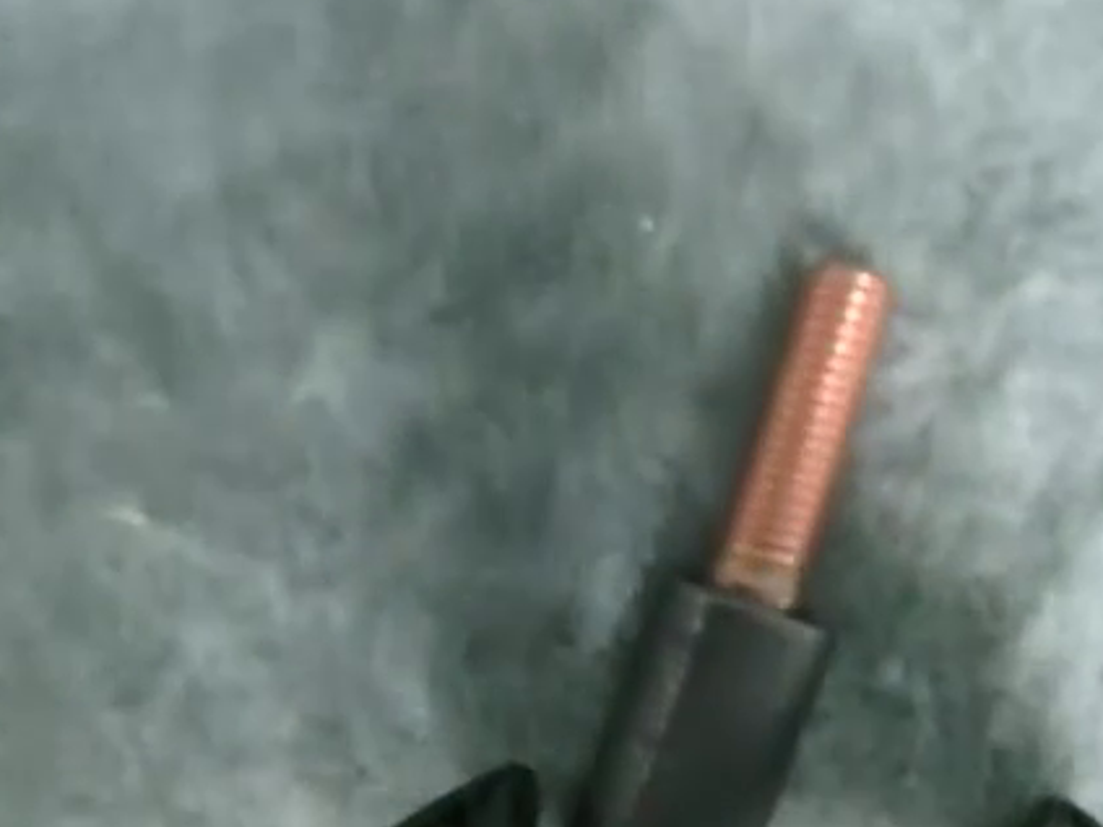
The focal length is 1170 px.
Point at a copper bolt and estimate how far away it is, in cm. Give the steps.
Location: (784, 498)
Edges: (753, 597), (857, 267)
Size in pixels = sqrt((857 - 753)**2 + (597 - 267)**2) = 346 px
True size ~ 3.1 cm
Depth = focal length * true size / size in pixels = 1170 * 3.1 / 346 = 10.5 cm
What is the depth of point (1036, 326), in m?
0.11
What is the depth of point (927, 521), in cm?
10.9
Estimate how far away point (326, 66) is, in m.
0.11
